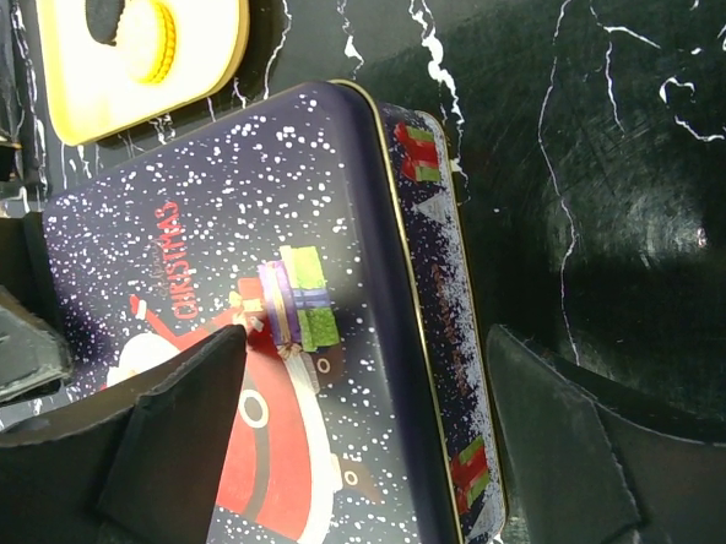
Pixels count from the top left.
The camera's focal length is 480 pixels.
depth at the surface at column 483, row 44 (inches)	6.7
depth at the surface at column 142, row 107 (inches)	11.9
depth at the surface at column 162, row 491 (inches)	3.6
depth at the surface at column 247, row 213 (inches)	5.6
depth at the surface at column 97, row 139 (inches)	13.0
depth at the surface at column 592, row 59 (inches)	5.9
